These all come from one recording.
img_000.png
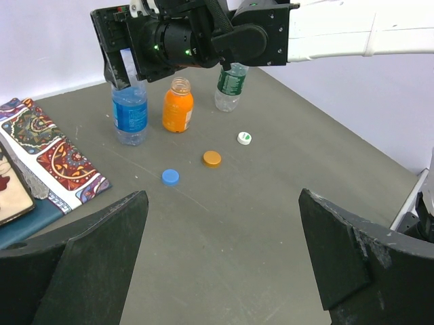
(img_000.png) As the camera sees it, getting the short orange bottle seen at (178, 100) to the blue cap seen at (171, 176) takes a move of 0.9 centimeters left, 15.6 centimeters down and 3.5 centimeters back.
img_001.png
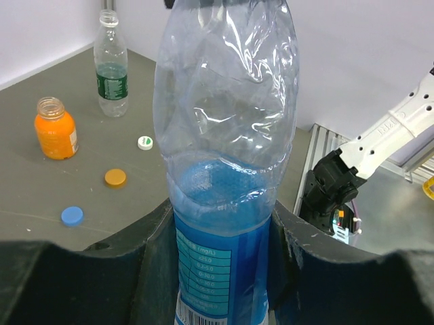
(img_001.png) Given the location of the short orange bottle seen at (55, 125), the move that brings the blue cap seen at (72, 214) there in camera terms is 3.9 centimeters left, 15.3 centimeters up and 1.4 centimeters forward.
